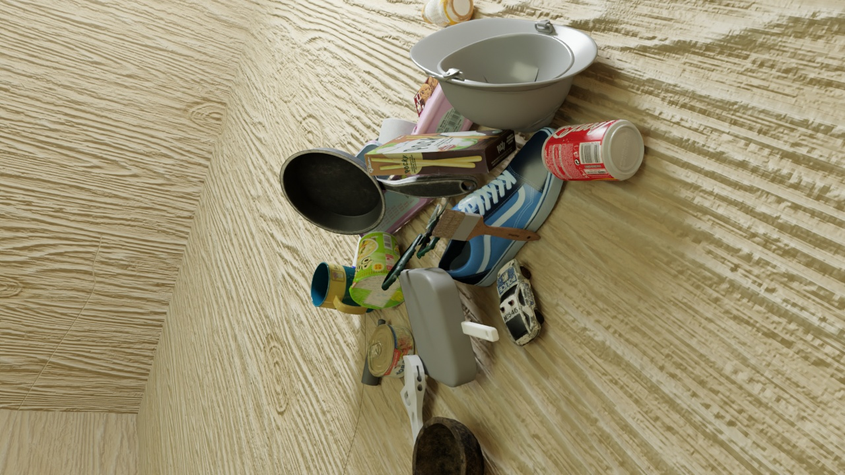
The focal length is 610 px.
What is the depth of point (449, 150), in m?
0.831
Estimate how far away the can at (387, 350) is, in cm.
99.7
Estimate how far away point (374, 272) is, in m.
0.991
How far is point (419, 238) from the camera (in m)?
0.904
